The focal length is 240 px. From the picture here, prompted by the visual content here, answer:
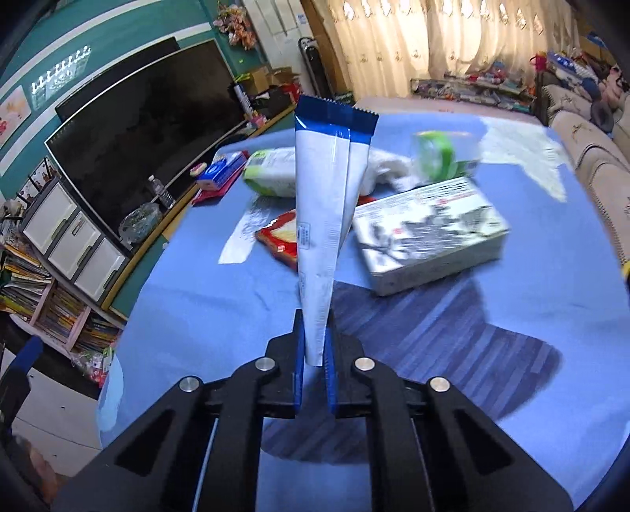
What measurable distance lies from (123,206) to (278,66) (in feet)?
6.216

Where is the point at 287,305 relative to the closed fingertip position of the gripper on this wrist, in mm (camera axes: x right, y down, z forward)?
(-22, 3, 70)

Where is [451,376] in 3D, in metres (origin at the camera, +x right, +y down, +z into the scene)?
(0.091, 0.078, 0.126)

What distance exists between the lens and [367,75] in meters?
2.033

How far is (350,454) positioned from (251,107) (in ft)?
6.882

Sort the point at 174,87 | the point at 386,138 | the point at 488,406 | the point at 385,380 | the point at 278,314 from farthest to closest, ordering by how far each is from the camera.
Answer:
1. the point at 174,87
2. the point at 386,138
3. the point at 278,314
4. the point at 488,406
5. the point at 385,380

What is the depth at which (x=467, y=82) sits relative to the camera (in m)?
1.445

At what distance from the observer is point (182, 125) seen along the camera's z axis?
1321mm

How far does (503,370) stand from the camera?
4.45 inches

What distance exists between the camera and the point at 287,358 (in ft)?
0.279

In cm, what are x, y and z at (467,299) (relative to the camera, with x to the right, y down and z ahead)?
(11.6, 3.1, 15.4)

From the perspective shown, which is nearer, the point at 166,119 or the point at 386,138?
the point at 386,138

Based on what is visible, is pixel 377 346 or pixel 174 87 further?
pixel 174 87

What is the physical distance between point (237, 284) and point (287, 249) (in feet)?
0.205

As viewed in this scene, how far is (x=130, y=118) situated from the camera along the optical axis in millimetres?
978

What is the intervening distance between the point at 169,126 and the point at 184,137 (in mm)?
152

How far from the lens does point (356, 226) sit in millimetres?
188

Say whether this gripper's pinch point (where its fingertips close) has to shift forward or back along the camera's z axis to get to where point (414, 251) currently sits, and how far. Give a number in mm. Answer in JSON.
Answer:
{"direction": "forward", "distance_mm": 30}

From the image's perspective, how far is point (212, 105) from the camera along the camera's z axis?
146.1cm

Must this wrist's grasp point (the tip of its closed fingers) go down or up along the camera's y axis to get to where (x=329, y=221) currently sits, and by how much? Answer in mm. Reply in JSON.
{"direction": "up", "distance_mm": 52}

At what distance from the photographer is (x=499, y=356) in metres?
0.120

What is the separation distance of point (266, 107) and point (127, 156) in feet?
3.702

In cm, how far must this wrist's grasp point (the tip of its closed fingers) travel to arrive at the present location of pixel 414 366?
7.6

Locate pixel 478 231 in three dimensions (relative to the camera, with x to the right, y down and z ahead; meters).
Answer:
(0.125, -0.020, 0.152)

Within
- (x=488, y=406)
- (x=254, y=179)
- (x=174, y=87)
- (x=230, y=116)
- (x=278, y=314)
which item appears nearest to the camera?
(x=488, y=406)

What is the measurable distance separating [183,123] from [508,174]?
1.799 m

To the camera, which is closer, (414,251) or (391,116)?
(414,251)
